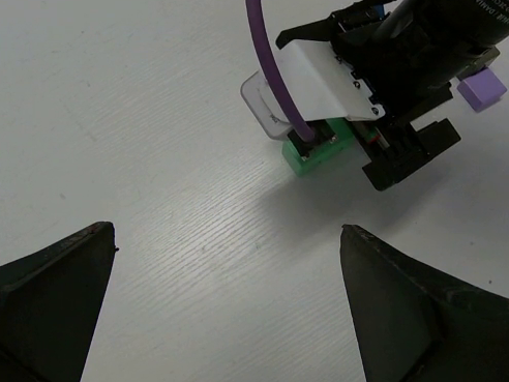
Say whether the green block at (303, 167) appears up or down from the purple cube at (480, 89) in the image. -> down
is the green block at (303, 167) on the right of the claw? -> yep
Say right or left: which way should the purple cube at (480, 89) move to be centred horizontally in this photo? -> left
